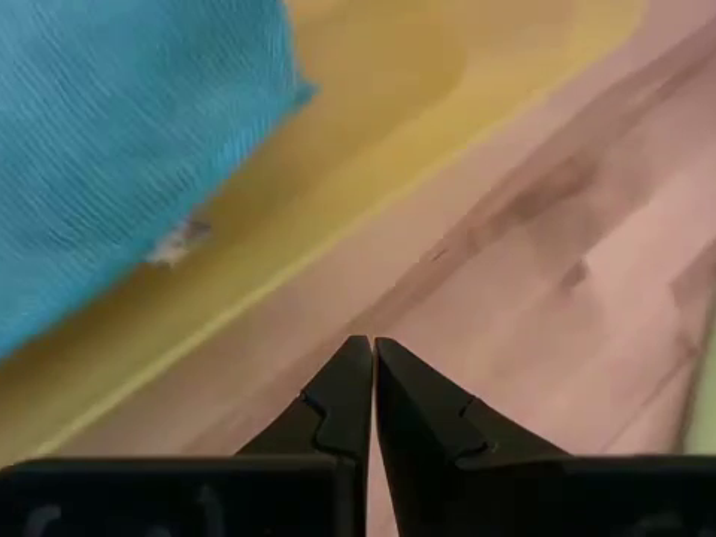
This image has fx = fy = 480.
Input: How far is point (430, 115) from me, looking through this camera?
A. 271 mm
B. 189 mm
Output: B
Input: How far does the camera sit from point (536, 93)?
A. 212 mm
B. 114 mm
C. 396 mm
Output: A
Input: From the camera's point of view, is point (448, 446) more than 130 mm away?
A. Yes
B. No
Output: B
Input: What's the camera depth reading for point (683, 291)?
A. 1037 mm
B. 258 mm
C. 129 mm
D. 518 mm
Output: B
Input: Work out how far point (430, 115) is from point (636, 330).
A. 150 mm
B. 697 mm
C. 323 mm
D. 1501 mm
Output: A
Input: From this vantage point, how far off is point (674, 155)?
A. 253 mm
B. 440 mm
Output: A
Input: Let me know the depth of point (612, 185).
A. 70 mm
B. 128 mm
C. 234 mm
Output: C
